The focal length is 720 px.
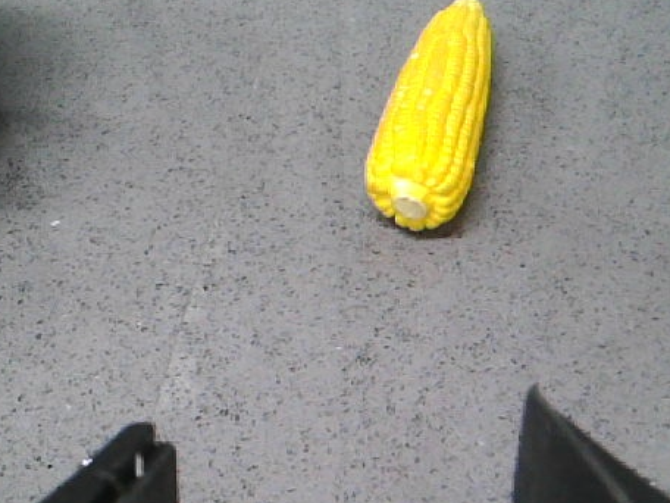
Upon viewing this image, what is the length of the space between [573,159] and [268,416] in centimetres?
22.1

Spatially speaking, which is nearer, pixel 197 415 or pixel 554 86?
pixel 197 415

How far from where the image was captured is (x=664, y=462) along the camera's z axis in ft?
0.940

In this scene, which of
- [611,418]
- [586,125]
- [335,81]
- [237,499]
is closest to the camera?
[237,499]

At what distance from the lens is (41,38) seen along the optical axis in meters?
0.473

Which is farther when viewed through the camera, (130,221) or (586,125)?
(586,125)

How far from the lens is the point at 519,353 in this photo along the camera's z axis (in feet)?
1.045

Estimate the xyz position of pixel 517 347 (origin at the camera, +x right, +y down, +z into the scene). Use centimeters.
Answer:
(8.1, 4.3, 32.1)

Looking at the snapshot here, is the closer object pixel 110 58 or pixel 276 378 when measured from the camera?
pixel 276 378

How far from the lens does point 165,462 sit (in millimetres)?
108

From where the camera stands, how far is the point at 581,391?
0.306 metres

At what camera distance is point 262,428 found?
296 millimetres

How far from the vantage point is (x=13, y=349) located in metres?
0.321

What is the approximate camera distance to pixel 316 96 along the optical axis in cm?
43.4

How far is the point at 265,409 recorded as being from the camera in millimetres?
301

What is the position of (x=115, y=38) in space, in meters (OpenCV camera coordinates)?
(-0.142, -0.137, 0.472)

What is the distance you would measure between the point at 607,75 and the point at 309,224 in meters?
0.214

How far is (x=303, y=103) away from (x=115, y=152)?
0.112m

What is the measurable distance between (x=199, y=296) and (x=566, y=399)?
0.557ft

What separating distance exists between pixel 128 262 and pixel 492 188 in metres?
0.191

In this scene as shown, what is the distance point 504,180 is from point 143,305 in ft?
0.649

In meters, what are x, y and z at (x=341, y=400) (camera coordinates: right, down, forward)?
(0.003, 0.063, 0.304)

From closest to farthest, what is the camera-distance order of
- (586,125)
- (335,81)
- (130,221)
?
1. (130,221)
2. (586,125)
3. (335,81)
